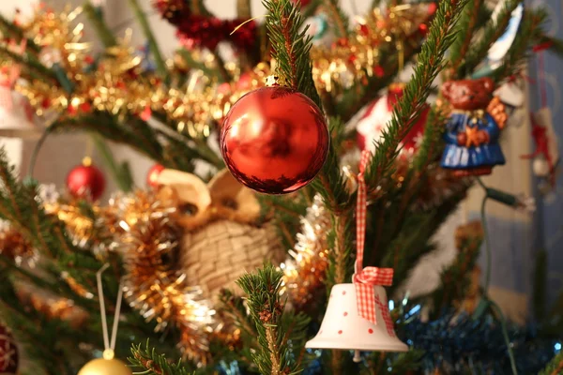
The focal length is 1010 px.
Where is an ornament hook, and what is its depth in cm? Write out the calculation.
Pixel: (103, 315)
Edge pixels: (105, 263), (111, 358)
Size in pixels = √((111 − 105)² + (358 − 263)²) = 95 px
True size ≈ 6.2 cm
Depth = focal length × true size ÷ size in pixels = 1010 × 6.2 ÷ 95 = 65.9 cm
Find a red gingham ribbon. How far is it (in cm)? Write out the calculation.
Pixel: (369, 274)
Edge pixels: (361, 154), (374, 322)
Size in pixels = √((374 − 361)² + (322 − 154)²) = 169 px
True size ≈ 9.9 cm
Depth = focal length × true size ÷ size in pixels = 1010 × 9.9 ÷ 169 = 59.2 cm
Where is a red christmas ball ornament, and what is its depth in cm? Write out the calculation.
Pixel: (274, 140)
Edge pixels: (220, 140), (329, 140)
Size in pixels = 329 − 220 = 109 px
True size ≈ 5.5 cm
Depth = focal length × true size ÷ size in pixels = 1010 × 5.5 ÷ 109 = 51.0 cm
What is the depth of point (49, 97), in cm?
82.3
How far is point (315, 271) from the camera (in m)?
0.665
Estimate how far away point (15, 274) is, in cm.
77.5
